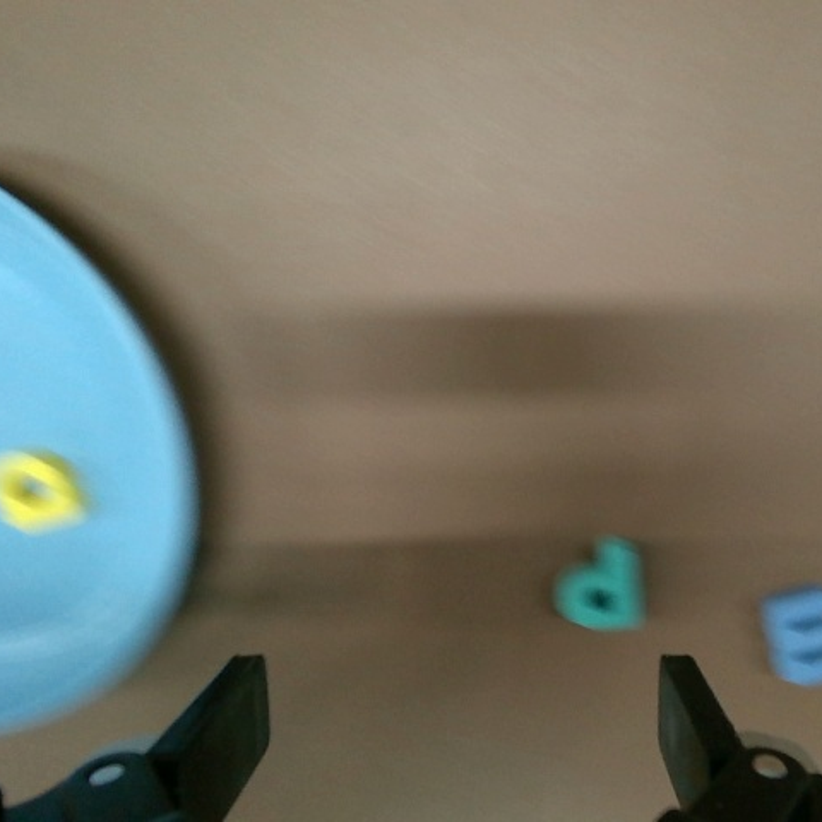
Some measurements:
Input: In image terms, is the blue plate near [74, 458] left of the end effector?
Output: Yes
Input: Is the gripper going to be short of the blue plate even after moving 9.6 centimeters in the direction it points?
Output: No
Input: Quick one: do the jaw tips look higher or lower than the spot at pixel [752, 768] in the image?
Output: Higher
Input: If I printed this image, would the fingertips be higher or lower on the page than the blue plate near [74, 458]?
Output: Lower
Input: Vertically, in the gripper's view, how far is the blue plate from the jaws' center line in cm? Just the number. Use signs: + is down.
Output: -4.3
